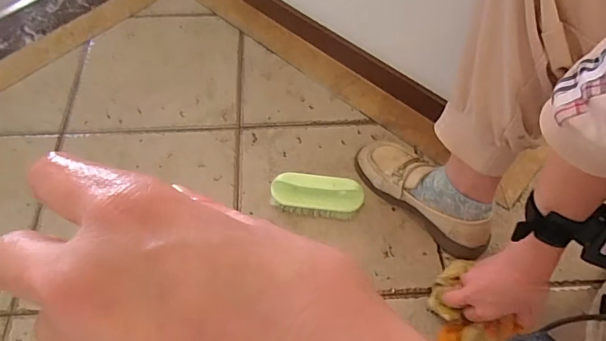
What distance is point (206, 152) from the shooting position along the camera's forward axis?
730 millimetres

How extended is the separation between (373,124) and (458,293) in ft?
1.089

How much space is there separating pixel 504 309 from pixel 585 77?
0.962ft

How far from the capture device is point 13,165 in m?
0.711

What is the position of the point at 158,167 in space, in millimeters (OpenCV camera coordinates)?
(-239, -5, 712)

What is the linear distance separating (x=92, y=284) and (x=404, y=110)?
2.394ft

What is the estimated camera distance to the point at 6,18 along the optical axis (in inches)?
36.09

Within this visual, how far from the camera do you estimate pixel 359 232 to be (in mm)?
653

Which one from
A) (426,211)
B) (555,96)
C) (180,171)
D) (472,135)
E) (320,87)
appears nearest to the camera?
(555,96)

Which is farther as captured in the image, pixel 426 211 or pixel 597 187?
pixel 426 211

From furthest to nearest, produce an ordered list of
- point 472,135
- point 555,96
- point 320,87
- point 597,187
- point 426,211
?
point 320,87
point 426,211
point 472,135
point 597,187
point 555,96

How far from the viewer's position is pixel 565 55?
1.274 ft

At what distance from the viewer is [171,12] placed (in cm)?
92.8

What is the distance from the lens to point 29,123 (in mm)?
762

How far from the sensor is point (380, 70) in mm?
790

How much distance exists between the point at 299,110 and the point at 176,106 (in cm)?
22.4

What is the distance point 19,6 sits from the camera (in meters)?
0.955

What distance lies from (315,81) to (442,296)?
1.487 feet

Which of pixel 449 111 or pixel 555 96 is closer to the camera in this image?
pixel 555 96

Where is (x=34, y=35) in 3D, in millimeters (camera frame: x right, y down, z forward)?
(-556, -280, 891)

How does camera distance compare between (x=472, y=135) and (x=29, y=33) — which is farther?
(x=29, y=33)

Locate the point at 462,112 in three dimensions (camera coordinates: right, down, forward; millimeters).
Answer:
(189, -68, 511)

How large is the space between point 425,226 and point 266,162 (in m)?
0.276
